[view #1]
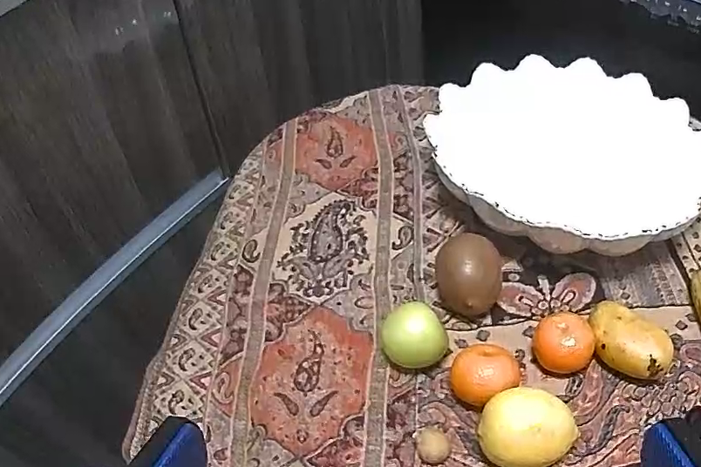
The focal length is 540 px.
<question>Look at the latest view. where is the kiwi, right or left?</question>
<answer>right</answer>
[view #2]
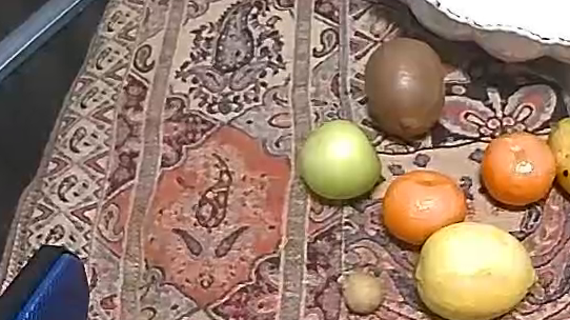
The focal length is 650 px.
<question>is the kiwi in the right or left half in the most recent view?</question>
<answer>right</answer>
